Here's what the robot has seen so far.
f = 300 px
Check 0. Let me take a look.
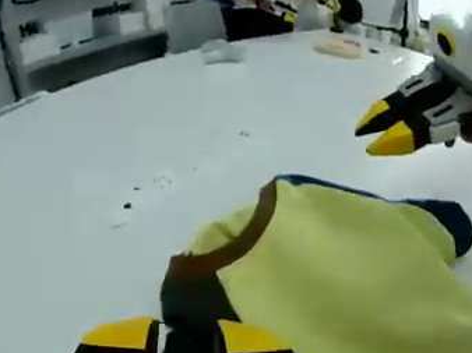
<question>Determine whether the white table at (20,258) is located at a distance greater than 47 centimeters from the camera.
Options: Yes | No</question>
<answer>No</answer>
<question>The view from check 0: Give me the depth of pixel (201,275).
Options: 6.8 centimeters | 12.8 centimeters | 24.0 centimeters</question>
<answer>24.0 centimeters</answer>
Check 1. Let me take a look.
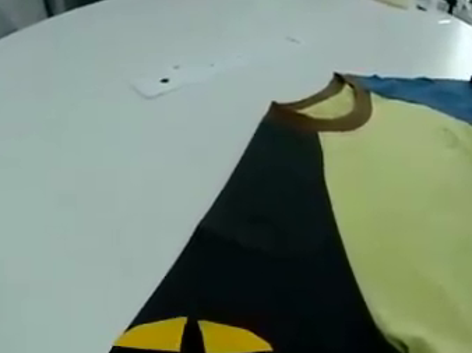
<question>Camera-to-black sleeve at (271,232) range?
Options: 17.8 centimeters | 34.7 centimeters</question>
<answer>17.8 centimeters</answer>
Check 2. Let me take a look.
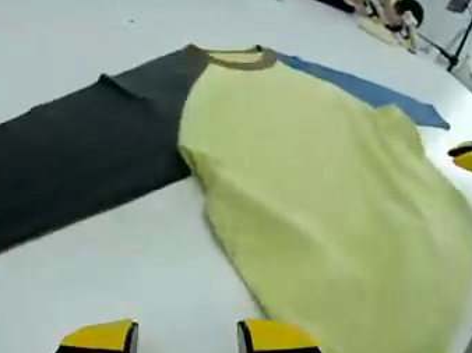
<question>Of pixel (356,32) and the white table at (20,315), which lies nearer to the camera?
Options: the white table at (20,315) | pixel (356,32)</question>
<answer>the white table at (20,315)</answer>
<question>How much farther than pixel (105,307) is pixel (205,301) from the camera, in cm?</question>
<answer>2.1 centimeters</answer>
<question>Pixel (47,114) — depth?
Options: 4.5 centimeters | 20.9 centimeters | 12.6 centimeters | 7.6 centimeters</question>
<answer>20.9 centimeters</answer>
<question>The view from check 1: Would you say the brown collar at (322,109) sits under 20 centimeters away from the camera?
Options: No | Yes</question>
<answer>No</answer>
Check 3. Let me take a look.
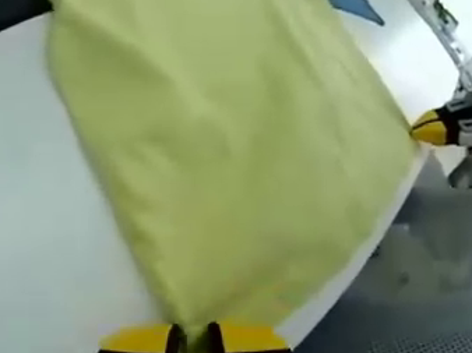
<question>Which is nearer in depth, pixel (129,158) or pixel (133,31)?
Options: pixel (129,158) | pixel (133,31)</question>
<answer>pixel (129,158)</answer>
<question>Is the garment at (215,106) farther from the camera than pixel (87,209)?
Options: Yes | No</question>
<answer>Yes</answer>
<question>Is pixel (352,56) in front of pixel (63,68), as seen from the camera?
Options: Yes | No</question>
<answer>No</answer>
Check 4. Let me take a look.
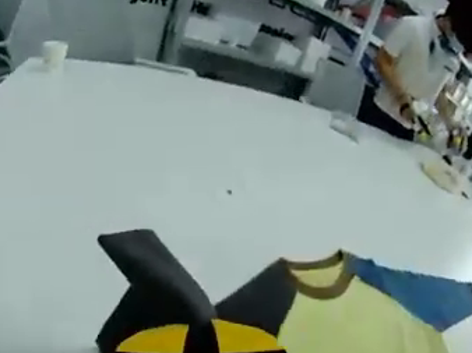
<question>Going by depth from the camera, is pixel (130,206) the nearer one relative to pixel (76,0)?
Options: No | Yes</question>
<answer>Yes</answer>
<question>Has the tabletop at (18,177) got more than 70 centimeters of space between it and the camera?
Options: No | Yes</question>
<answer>No</answer>
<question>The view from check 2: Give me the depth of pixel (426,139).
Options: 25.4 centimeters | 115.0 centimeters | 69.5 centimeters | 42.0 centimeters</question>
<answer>42.0 centimeters</answer>
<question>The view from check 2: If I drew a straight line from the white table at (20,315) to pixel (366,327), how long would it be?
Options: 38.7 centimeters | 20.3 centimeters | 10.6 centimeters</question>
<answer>20.3 centimeters</answer>
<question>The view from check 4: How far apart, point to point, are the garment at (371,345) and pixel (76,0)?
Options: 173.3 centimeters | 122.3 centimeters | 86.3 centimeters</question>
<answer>122.3 centimeters</answer>
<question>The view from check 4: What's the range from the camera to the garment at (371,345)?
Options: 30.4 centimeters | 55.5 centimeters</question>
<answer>30.4 centimeters</answer>
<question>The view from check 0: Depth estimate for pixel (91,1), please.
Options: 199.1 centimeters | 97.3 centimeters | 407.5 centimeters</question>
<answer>199.1 centimeters</answer>
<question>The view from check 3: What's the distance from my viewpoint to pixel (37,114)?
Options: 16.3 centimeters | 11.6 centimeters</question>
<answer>11.6 centimeters</answer>
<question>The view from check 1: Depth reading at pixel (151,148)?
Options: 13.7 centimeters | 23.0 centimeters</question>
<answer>23.0 centimeters</answer>
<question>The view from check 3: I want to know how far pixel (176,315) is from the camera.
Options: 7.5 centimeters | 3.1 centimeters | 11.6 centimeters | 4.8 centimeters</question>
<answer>11.6 centimeters</answer>
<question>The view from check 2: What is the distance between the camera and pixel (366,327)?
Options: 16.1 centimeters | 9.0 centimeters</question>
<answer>16.1 centimeters</answer>
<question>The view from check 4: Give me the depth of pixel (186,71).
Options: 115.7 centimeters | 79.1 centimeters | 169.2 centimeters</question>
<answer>115.7 centimeters</answer>
